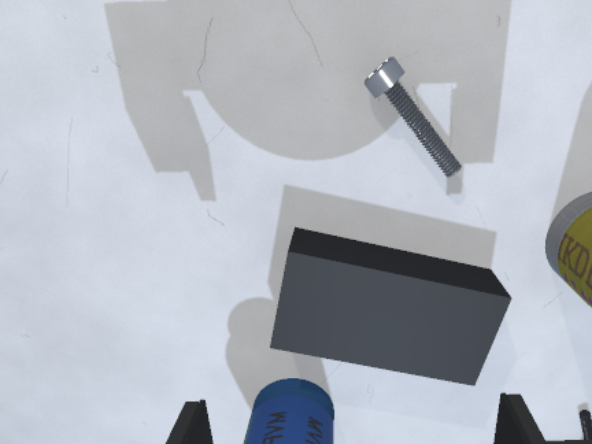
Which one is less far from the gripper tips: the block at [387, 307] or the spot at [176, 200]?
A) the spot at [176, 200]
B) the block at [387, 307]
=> B)
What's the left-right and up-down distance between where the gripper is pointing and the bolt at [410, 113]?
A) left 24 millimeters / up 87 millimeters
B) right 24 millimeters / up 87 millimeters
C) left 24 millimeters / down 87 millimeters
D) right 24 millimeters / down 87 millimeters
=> B)
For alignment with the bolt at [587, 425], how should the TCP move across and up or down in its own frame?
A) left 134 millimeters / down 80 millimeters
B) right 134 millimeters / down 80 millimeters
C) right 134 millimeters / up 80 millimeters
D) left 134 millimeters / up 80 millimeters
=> B)
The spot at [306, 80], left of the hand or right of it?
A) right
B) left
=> B)
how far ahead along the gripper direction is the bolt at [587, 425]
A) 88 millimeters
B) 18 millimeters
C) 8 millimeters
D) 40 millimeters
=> A)
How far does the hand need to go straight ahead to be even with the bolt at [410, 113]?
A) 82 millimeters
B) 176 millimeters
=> A)
